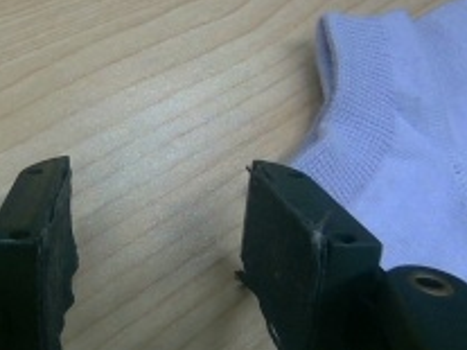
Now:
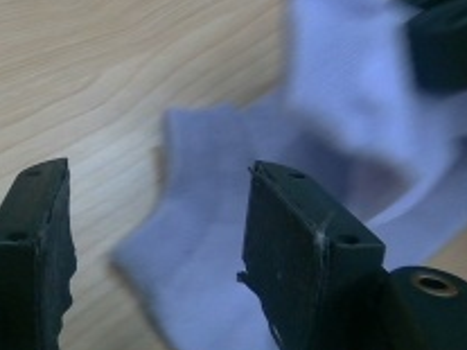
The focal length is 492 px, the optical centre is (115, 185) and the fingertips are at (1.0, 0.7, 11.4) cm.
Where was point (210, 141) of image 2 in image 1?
[379, 54]
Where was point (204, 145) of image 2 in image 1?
[371, 59]
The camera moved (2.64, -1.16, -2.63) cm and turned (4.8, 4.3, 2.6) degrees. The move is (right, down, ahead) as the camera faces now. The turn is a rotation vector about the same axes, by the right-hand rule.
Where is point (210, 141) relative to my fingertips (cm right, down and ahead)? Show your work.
Same point in image 1: (379, 54)
Lens distortion: small
Corrected for the turn = (379, 54) rotated by (-4.8, -4.3, -2.6) degrees = (324, 91)
Parallax in x = 324 - 210 = 114 px
Pixels from centre = 324 - 115 = 209 px
Depth = (focal length × move right - pixels from centre × move ahead) / parallax = (492 × 2.64 - 209 × (-2.63)) / 114 = (1298.88 - (-549.67)) / 114 = 1848.55 / 114 = 16.2 cm
Right of the camera = (x - centre x) × depth / focal length = (210 - 115) × 16.2 / 492 = 3.1 cm
Down from the camera = (y - centre y) × depth / focal length = (141 - 185) × 16.2 / 492 = -1.4 cm
From the fingertips = (right, down, depth) - fingertips = (3.1, -1.4, 16.2) - (1.0, 0.7, 11.4) = (2.1, -2.1, 4.8) cm
Between the fingers? no
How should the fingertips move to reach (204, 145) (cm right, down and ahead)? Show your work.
Same point in image 1: (371, 59)
Lens distortion: small
Corrected for the turn = (371, 59) rotated by (-4.8, -4.3, -2.6) degrees = (317, 96)
Parallax in x = 317 - 204 = 113 px
Pixels from centre = 317 - 115 = 202 px
Depth = (focal length × move right - pixels from centre × move ahead) / parallax = (492 × 2.64 - 202 × (-2.63)) / 113 = (1298.88 - (-531.26)) / 113 = 1830.14 / 113 = 16.2 cm
Right of the camera = (x - centre x) × depth / focal length = (204 - 115) × 16.2 / 492 = 2.9 cm
Down from the camera = (y - centre y) × depth / focal length = (145 - 185) × 16.2 / 492 = -1.3 cm
From the fingertips = (right, down, depth) - fingertips = (2.9, -1.3, 16.2) - (1.0, 0.7, 11.4) = (1.9, -2.0, 4.8) cm
Between the fingers? no
